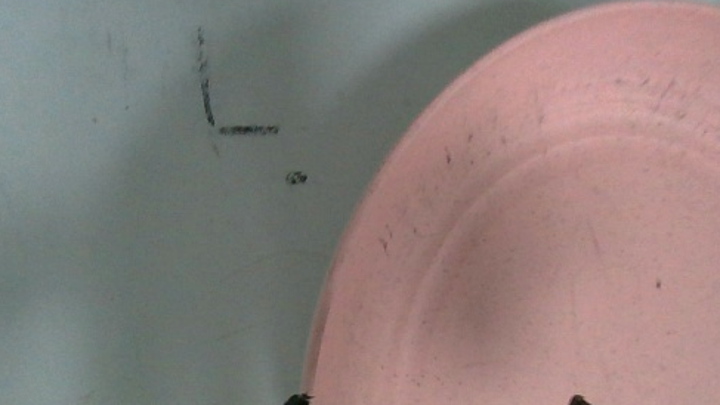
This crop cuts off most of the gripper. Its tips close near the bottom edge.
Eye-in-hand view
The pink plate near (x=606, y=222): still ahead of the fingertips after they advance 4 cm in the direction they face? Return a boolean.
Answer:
True
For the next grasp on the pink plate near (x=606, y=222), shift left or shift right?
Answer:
Right, that's it.
